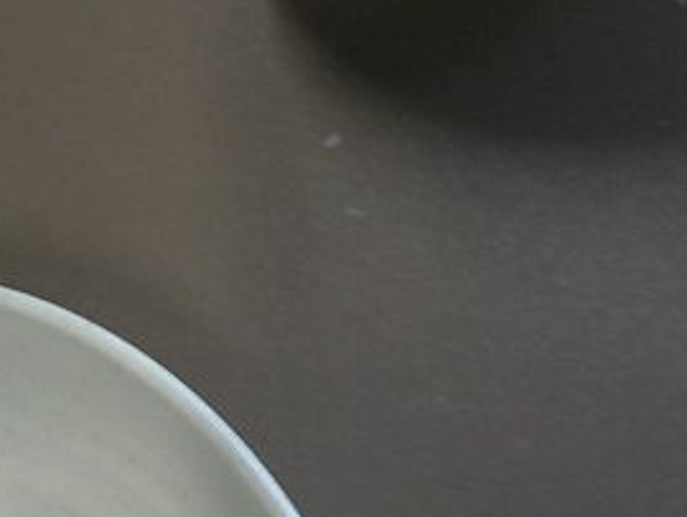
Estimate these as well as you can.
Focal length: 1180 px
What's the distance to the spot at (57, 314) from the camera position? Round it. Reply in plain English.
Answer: From the viewpoint of this photo, the spot at (57, 314) is 18 cm away.
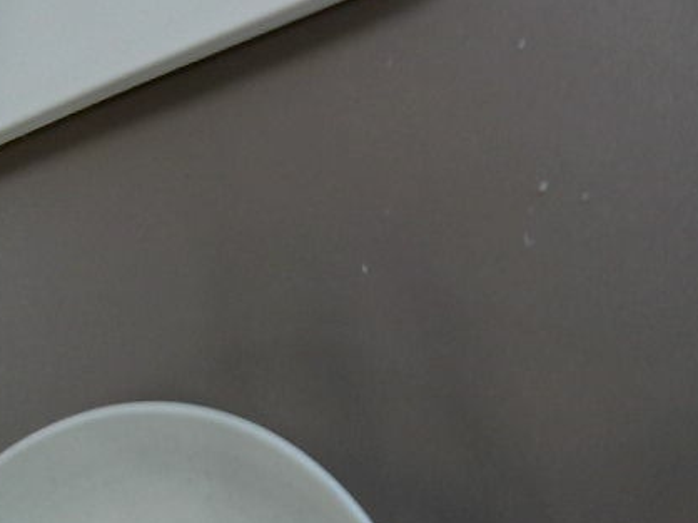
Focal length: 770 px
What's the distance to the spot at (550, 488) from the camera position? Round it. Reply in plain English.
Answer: From the viewpoint of this photo, the spot at (550, 488) is 20 cm away.
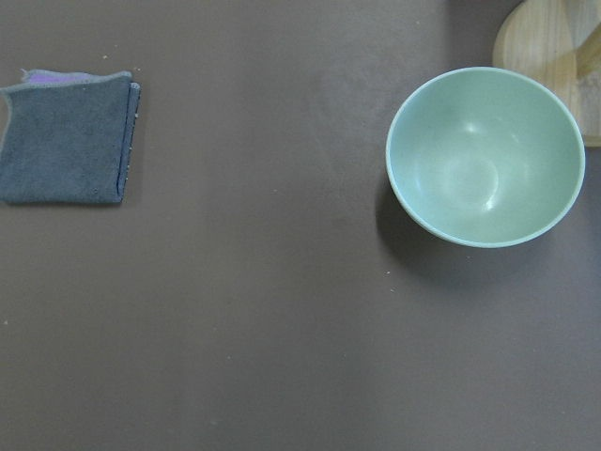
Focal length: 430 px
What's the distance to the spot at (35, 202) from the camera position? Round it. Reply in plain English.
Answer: From the viewpoint of this photo, the spot at (35, 202) is 40 cm away.
